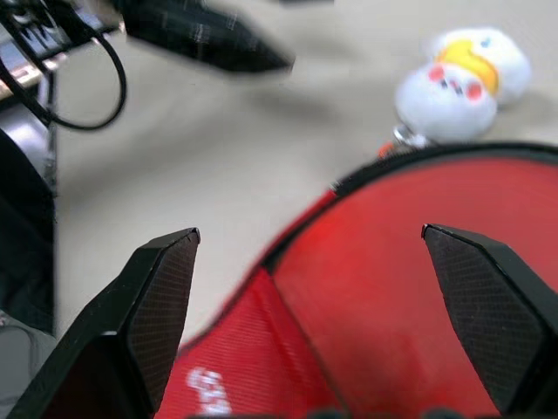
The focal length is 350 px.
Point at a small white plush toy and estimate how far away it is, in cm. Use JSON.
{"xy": [477, 72], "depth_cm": 19.0}
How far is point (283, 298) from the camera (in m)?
0.165
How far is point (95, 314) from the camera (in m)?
0.062
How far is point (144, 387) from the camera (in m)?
0.064
